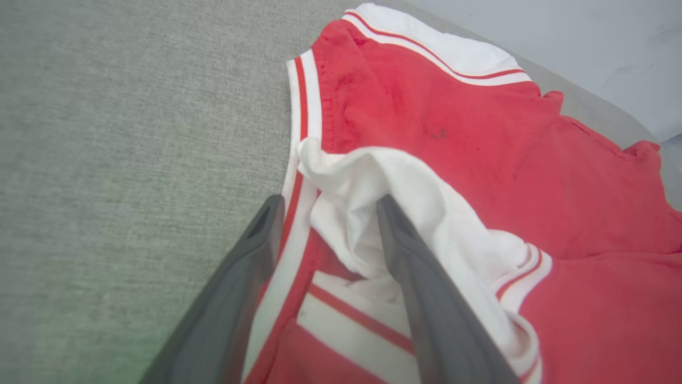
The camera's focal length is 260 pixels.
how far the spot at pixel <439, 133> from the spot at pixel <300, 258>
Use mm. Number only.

116

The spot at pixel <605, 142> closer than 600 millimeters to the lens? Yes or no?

Yes.

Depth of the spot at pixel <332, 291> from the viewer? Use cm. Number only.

10.2

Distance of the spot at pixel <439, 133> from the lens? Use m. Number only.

0.165

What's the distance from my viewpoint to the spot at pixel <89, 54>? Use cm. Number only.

12.2

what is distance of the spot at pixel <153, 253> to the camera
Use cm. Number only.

9.3

